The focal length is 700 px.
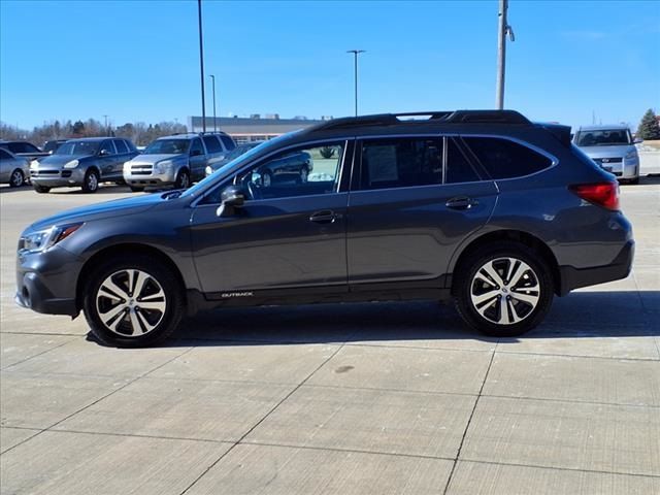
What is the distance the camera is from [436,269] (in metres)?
5.61

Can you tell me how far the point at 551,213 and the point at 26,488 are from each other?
4083mm

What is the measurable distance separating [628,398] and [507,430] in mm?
930

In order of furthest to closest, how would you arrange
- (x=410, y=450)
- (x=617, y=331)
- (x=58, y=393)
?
1. (x=617, y=331)
2. (x=58, y=393)
3. (x=410, y=450)

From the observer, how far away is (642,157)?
3397 cm

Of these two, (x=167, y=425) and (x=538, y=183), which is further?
(x=538, y=183)

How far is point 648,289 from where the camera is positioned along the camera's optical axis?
7.29 meters

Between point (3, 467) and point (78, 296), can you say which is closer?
point (3, 467)

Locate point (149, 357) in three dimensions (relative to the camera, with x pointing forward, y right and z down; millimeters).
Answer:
(5586, -1438, 873)

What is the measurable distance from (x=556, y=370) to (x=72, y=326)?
4.39 m

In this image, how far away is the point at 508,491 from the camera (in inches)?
129

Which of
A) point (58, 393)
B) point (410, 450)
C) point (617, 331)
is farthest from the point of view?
point (617, 331)

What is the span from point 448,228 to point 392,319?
1.28 m

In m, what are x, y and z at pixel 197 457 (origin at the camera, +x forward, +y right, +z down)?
(3.80, -0.72, 1.13)

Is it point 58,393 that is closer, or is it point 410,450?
point 410,450

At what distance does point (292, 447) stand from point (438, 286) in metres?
2.22

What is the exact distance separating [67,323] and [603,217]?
4.96 metres

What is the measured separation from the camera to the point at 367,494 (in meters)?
3.32

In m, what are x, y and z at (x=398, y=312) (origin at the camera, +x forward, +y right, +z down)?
(6.66, 0.65, 0.62)

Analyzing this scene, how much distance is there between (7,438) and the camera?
4.19m

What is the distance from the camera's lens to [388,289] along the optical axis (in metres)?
5.66

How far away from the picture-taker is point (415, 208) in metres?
5.52

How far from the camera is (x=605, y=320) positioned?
20.2 feet
